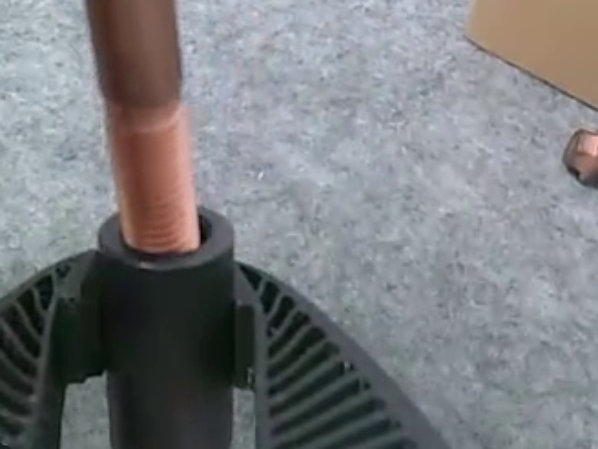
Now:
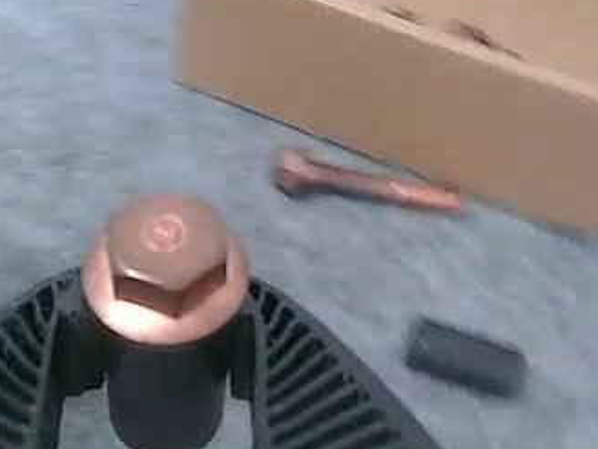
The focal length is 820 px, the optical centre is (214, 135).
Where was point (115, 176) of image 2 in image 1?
[394, 128]
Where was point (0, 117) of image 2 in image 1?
[284, 51]
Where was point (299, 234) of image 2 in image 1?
[589, 224]
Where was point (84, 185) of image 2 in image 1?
[362, 132]
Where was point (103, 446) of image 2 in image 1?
hidden
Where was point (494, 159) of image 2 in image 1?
out of view
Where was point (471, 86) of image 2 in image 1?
out of view
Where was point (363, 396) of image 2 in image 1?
on the gripper
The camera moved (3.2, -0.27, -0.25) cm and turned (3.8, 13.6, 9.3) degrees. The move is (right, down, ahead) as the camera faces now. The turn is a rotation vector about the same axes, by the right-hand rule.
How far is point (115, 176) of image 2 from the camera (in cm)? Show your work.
In image 1: (394, 128)
Lens distortion: small
Without the rotation = (394, 128) rotated by (-3.8, -13.6, -9.3) degrees = (198, 169)
Shift in x = 198 − 115 = 83 px
Pixels from centre = 198 − 214 = -16 px
Depth = (focal length × move right − pixels from centre × move ahead) / shift = (820 × 3.2 − (-16) × (-0.25)) / 83 = (2624 − 4) / 83 = 2620 / 83 = 31.6 cm
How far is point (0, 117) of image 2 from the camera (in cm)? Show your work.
In image 1: (284, 51)
Lens distortion: small
Without the rotation = (284, 51) rotated by (-3.8, -13.6, -9.3) degrees = (79, 111)
Shift in x = 79 − 0 = 79 px
Pixels from centre = 79 − 214 = -135 px
Depth = (focal length × move right − pixels from centre × move ahead) / shift = (820 × 3.2 − (-135) × (-0.25)) / 79 = (2624 − 33.75) / 79 = 2590.25 / 79 = 32.8 cm
